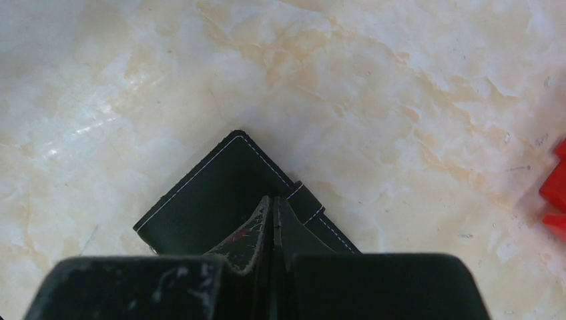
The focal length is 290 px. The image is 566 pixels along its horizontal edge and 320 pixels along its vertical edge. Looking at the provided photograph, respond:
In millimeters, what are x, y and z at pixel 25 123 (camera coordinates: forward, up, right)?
(151, 21, -137)

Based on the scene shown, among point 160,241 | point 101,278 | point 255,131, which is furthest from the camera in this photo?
point 255,131

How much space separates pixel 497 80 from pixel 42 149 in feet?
0.894

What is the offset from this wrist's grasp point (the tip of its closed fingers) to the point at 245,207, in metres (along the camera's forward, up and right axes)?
(0.000, -0.003, -0.016)

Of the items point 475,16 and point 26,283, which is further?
point 475,16

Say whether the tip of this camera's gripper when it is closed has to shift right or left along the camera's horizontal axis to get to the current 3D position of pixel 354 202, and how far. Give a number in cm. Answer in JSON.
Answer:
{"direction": "right", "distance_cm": 4.7}

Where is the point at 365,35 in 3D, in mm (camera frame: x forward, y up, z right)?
(172, 76, 49)

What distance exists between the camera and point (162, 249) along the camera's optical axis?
0.146m

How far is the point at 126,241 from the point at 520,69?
10.41 inches

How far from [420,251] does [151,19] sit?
0.687 feet

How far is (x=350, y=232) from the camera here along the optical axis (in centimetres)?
17.5

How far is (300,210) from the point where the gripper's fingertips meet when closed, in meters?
0.014

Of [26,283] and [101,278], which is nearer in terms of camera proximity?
[101,278]

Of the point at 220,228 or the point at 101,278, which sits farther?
the point at 220,228

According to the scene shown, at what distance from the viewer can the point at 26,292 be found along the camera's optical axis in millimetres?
154

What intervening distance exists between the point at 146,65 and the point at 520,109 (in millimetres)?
232

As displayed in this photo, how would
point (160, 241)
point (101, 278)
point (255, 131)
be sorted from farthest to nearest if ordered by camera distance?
point (255, 131) → point (160, 241) → point (101, 278)

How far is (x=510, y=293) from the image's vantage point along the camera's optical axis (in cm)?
18.9

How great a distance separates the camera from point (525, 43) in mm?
185

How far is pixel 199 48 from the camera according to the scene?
0.161 m

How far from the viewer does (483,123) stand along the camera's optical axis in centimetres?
18.3

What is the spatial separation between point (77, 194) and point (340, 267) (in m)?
0.171

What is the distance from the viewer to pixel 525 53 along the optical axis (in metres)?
0.185

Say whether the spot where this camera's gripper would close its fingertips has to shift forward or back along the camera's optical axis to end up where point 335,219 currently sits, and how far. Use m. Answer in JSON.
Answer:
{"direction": "forward", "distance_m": 0.024}

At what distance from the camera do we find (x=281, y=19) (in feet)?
0.543

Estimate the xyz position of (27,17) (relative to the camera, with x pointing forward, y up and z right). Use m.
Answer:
(0.150, 0.076, -0.134)

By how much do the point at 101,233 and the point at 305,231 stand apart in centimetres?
12.5
